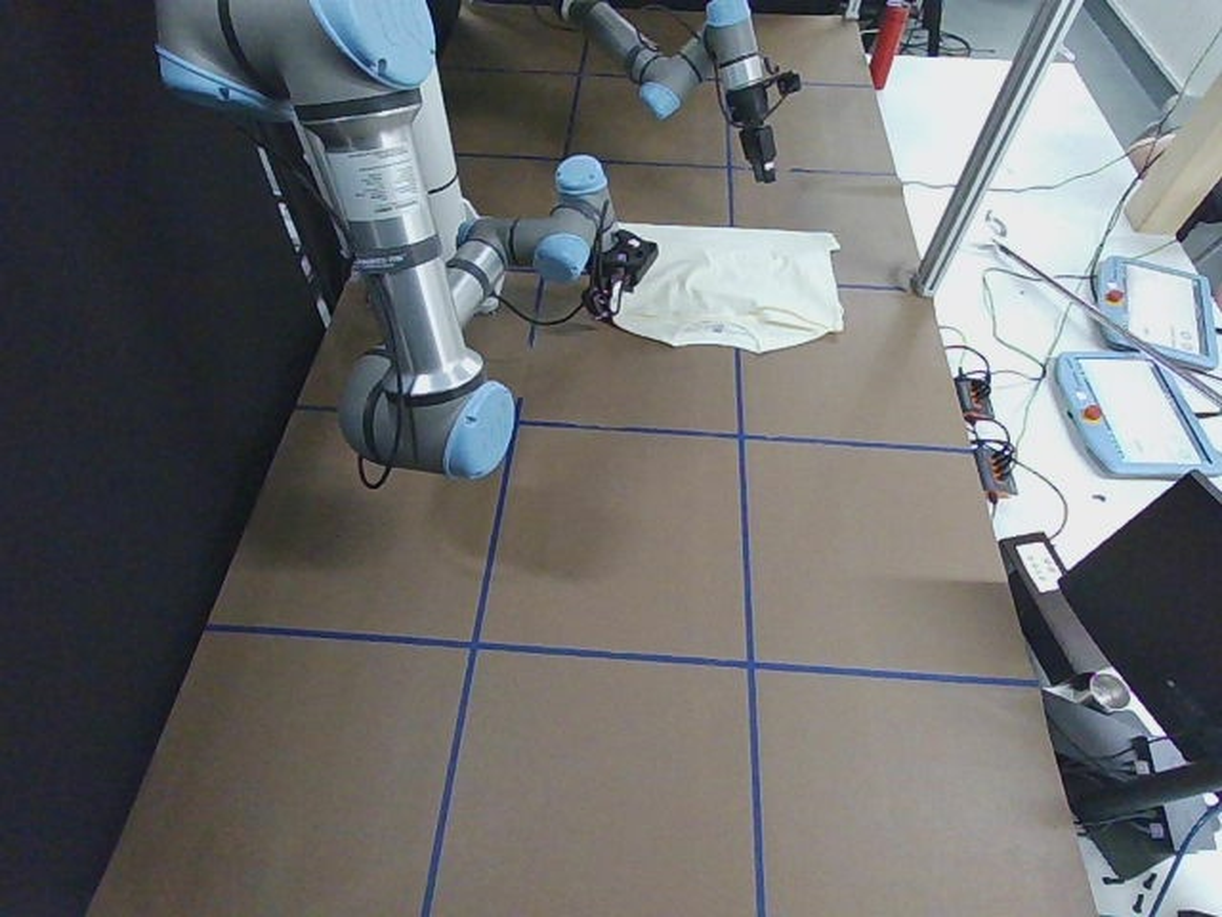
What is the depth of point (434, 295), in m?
0.740
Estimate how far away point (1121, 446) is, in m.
1.312
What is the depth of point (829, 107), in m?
1.860
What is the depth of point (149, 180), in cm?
90.0
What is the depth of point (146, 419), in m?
0.937
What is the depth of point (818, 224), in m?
1.575
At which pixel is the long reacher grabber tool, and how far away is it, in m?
(1171, 363), 1.428 m
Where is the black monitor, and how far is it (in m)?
(1152, 591), 0.861 m
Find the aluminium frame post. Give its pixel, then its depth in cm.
(1024, 83), 107.3 cm
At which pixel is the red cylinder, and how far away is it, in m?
(892, 29), 1.958 m
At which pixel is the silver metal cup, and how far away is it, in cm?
(1108, 690), 106.2 cm
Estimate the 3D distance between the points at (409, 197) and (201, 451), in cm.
62.8
